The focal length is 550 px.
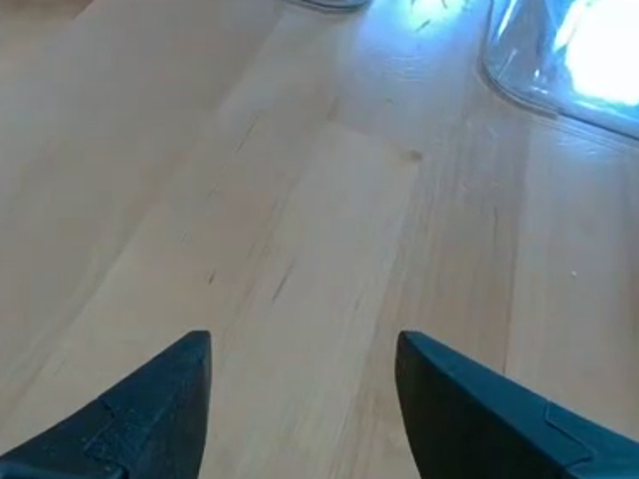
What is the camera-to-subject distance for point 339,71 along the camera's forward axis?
0.29 metres

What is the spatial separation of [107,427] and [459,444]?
5.0 cm

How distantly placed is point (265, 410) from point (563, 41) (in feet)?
1.02

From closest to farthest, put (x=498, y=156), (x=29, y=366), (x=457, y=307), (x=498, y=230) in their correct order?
(x=29, y=366) < (x=457, y=307) < (x=498, y=230) < (x=498, y=156)

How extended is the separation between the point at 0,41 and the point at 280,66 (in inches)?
5.46

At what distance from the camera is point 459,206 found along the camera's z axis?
247 millimetres

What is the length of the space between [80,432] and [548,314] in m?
0.20

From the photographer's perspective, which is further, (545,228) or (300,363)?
(545,228)

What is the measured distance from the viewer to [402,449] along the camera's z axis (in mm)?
172

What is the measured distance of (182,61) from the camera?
0.27 m

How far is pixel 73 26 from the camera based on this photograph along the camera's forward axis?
26.9cm

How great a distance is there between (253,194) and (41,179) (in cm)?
8.5

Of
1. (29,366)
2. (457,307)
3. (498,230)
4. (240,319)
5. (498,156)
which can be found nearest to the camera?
(29,366)

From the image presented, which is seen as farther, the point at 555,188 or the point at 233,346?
the point at 555,188

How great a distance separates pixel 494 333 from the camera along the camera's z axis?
0.684 ft

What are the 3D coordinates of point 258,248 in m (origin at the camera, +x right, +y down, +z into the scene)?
(-0.024, 0.004, 0.208)

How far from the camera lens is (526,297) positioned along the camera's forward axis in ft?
0.73

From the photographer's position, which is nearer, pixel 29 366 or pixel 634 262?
pixel 29 366

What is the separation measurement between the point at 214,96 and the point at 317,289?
113 millimetres

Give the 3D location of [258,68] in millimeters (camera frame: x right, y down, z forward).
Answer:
(-32, -87, 279)

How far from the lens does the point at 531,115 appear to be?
0.994 ft

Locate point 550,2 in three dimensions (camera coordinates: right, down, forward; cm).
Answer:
(15.4, -15.9, 39.3)

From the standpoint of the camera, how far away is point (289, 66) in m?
0.28
